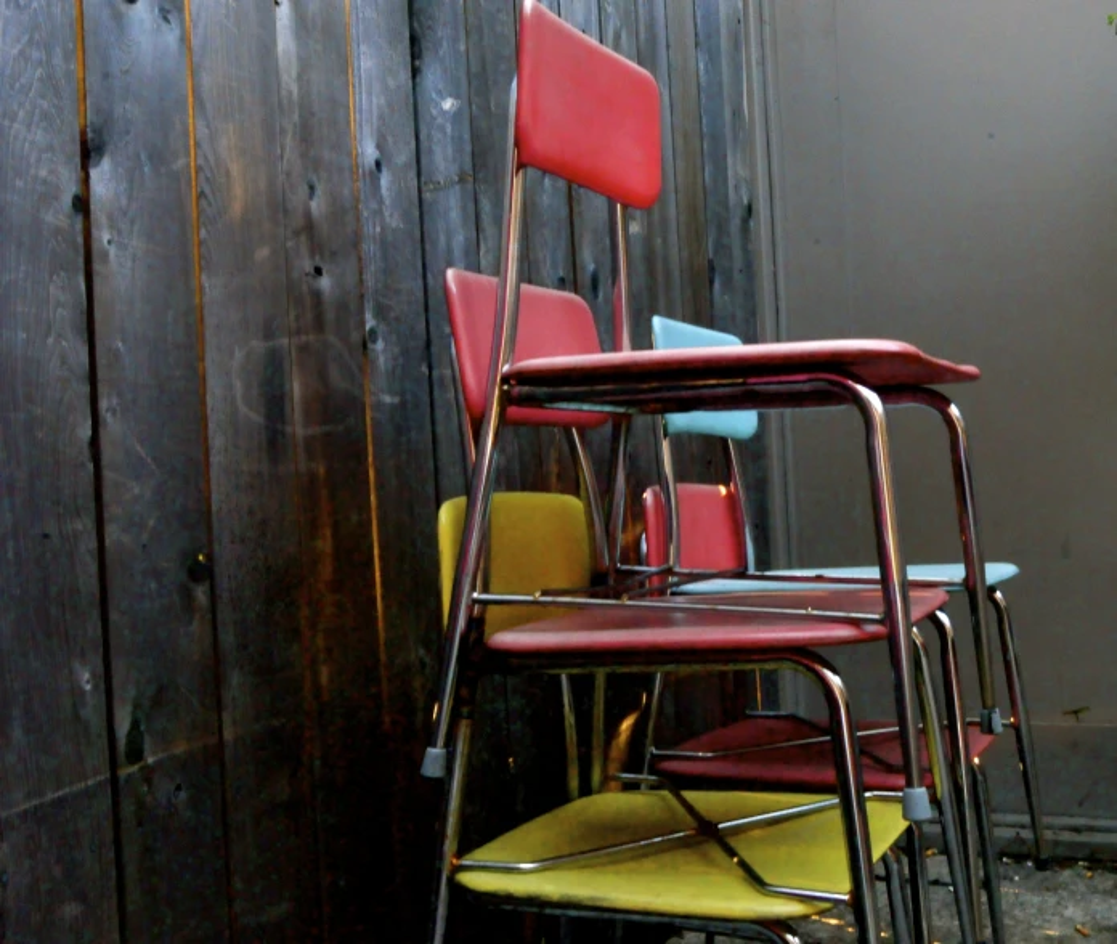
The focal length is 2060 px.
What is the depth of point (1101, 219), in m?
3.918
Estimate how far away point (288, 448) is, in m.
2.111
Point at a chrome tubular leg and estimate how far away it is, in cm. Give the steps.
Pixel: (480, 476)
Edges: (437, 774), (514, 105)
Size in the image = √((514 - 437)² + (774 - 105)²) = 673 px
True size ≈ 59.5 cm
Depth = focal length · true size / size in the image = 2060 · 59.5 / 673 = 182.1 cm
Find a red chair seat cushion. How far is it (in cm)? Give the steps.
Pixel: (742, 365)
Edges: (504, 371), (976, 368)
Size in the image = √((976 - 504)² + (371 - 368)²) = 472 px
True size ≈ 38.9 cm
Depth = focal length · true size / size in the image = 2060 · 38.9 / 472 = 169.8 cm
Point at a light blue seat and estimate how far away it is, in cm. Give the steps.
Pixel: (915, 570)
Edges: (681, 586), (1018, 570)
Size in the image = √((1018 - 681)² + (586 - 570)²) = 337 px
True size ≈ 46.7 cm
Depth = focal length · true size / size in the image = 2060 · 46.7 / 337 = 285.5 cm
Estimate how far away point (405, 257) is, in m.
2.372
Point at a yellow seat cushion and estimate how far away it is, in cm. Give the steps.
Pixel: (679, 861)
Edges: (461, 864), (894, 842)
Size in the image = √((894 - 461)² + (864 - 842)²) = 434 px
True size ≈ 39.0 cm
Depth = focal length · true size / size in the image = 2060 · 39.0 / 434 = 185.1 cm
